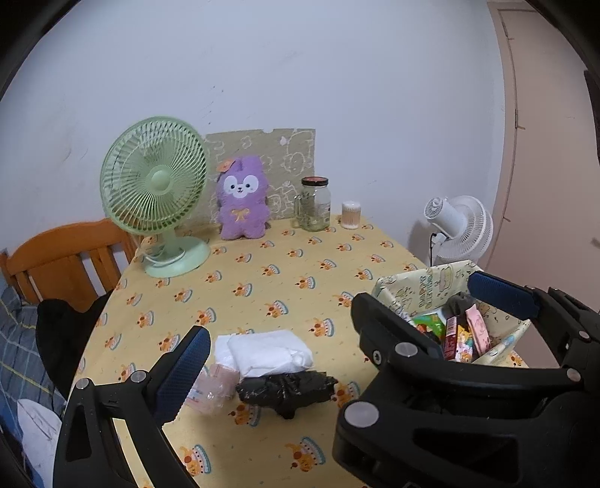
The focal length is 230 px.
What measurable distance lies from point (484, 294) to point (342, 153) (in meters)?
0.647

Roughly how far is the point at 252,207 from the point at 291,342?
38.8 cm

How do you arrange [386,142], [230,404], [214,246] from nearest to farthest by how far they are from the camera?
[230,404] < [214,246] < [386,142]

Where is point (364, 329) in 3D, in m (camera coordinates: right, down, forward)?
(0.023, 0.025, 0.081)

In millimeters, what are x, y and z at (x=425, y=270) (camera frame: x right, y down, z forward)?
(166, 10, 281)

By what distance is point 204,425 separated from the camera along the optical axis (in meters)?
0.193

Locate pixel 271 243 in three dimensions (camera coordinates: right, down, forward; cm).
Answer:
(-7.6, -4.9, 56.9)

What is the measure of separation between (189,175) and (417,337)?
16.90 inches

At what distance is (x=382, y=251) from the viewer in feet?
1.739

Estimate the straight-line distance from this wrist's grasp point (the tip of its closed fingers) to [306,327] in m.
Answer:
0.211

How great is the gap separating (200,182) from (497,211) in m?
1.351

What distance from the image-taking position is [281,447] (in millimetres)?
180

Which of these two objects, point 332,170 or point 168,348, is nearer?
point 168,348

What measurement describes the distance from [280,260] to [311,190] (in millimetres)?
209

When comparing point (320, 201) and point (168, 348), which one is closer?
point (168, 348)

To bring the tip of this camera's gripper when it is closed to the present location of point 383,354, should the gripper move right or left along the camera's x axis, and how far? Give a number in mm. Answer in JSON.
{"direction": "right", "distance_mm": 26}

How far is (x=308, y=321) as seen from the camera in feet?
1.130

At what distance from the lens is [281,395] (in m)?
0.208

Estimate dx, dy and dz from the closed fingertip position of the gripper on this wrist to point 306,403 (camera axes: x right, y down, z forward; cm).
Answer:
(0.5, 11.5, 8.4)

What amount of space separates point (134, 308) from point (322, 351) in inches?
13.82

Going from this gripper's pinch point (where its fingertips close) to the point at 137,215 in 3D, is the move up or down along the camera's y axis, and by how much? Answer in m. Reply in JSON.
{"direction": "up", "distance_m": 0.116}

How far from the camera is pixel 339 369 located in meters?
0.268

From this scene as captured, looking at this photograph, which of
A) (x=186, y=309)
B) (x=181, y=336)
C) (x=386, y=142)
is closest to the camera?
(x=181, y=336)

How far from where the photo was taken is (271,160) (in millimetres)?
614

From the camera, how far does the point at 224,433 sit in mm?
188

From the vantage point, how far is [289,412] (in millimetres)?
211

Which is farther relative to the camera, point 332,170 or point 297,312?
point 332,170
